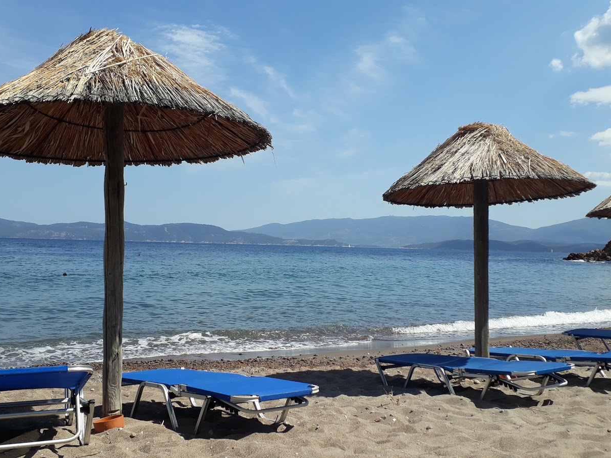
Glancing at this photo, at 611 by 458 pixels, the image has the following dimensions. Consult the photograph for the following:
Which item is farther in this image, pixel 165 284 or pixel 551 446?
pixel 165 284

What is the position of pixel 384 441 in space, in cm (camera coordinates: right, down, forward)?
(56, 152, 369)

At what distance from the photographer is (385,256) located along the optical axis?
260 ft

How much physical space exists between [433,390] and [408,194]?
2542 millimetres

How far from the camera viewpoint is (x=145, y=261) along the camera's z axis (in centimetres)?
4362

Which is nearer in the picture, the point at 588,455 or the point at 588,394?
the point at 588,455

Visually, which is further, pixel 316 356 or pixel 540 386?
pixel 316 356

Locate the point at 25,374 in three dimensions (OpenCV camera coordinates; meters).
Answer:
(-1.83, 0.95, 3.35)

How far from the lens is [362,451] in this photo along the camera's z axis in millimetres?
3486

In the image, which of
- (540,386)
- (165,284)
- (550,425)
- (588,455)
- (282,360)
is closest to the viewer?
(588,455)

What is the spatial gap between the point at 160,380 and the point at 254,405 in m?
0.92

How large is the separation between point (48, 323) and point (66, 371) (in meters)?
9.83

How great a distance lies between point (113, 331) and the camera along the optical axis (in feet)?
12.5

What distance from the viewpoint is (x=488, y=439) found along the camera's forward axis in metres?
3.70

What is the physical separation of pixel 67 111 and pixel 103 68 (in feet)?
4.20

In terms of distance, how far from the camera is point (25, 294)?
17342mm

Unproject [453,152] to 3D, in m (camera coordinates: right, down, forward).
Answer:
(1.61, -0.83, 5.63)

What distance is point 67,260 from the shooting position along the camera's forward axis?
132 feet

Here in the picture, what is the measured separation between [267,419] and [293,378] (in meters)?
1.92

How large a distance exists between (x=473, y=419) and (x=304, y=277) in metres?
24.5

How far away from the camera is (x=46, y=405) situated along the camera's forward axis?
417cm

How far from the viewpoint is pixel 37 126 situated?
460cm

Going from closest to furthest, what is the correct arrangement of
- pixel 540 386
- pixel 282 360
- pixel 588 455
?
1. pixel 588 455
2. pixel 540 386
3. pixel 282 360
